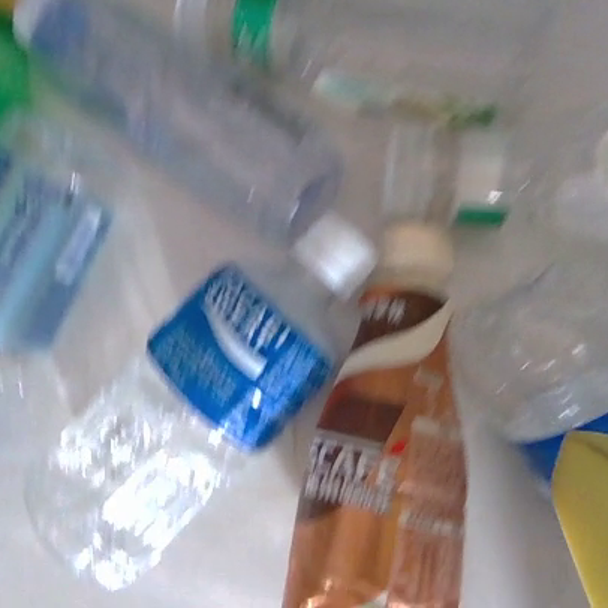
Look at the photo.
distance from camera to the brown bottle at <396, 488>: 19.2 cm
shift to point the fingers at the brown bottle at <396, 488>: 4.3 cm right, 8.5 cm down
